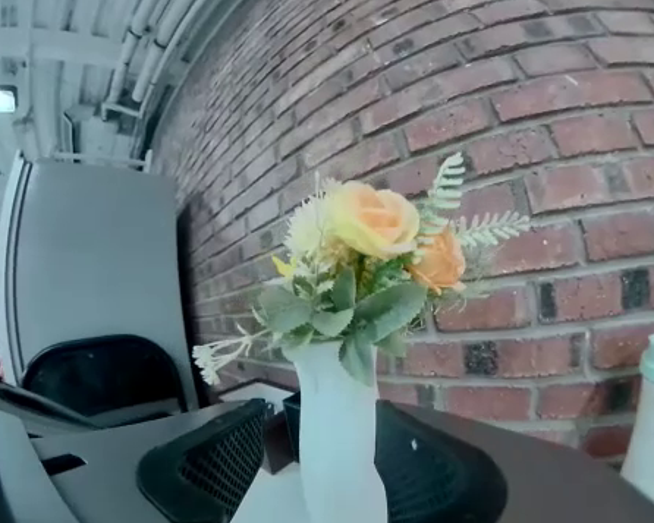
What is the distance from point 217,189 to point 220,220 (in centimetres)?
10.3

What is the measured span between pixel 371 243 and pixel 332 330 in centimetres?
4.8

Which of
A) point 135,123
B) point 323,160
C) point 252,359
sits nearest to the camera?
point 323,160

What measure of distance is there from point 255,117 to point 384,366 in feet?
2.027

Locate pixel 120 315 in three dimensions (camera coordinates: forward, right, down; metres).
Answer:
(0.461, -0.573, 0.132)

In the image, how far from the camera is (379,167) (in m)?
0.310

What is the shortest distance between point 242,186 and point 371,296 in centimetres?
51.1

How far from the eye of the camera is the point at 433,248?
10.0 centimetres

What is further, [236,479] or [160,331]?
[160,331]

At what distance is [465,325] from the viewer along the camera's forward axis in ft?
0.756

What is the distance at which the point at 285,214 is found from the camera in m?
0.423

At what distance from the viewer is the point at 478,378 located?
212 millimetres

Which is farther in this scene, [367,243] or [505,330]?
[505,330]

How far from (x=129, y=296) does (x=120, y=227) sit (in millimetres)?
211

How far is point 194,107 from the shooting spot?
2.772 ft

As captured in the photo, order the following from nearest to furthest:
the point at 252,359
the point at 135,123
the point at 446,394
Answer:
1. the point at 446,394
2. the point at 252,359
3. the point at 135,123

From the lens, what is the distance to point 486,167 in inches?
8.87

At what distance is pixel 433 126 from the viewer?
263 mm

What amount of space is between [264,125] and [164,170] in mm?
1021

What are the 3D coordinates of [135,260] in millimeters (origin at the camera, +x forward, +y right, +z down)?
(533, -566, -23)

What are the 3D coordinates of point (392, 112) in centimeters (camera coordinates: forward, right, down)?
(29.8, 9.6, -22.1)

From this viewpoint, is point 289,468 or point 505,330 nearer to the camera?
point 505,330

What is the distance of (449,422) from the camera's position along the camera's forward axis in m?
0.065
